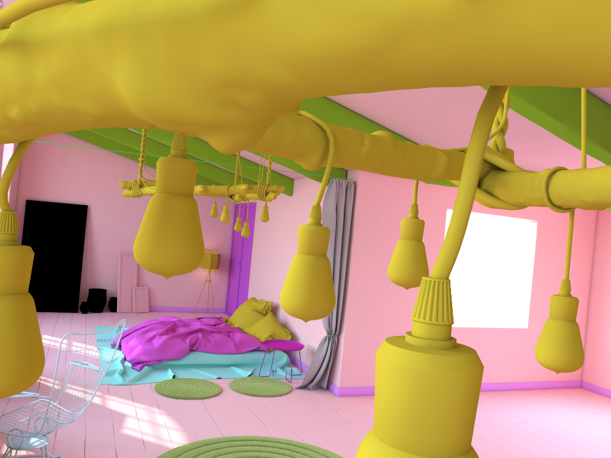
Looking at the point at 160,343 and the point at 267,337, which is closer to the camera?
the point at 160,343

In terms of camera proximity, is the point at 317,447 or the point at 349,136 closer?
the point at 349,136

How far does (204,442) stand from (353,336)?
2596mm

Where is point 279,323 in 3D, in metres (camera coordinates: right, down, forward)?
(-0.42, 1.42, 8.52)

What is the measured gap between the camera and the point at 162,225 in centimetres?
74

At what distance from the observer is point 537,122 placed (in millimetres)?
3180

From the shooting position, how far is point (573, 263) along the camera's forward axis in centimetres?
828

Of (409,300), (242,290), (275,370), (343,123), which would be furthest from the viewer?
(242,290)

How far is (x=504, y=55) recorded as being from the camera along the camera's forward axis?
23cm

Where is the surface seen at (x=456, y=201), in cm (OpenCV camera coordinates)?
(9, -2, 30)

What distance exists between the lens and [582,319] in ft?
27.6

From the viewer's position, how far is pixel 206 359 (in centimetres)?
756

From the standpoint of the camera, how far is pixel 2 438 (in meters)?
4.67

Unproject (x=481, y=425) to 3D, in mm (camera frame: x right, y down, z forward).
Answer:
(2055, 2228, 6189)

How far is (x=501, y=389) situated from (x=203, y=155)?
5751 millimetres

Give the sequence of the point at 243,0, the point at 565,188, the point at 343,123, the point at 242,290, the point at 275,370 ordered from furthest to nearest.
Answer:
the point at 242,290 > the point at 275,370 > the point at 343,123 > the point at 565,188 > the point at 243,0

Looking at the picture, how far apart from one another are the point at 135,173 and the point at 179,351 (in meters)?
5.40

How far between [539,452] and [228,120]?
6.20m

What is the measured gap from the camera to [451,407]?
271mm

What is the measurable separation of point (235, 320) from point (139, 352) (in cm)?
220

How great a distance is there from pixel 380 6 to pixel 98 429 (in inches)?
219

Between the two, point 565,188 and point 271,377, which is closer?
point 565,188

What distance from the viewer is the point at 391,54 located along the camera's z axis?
26cm
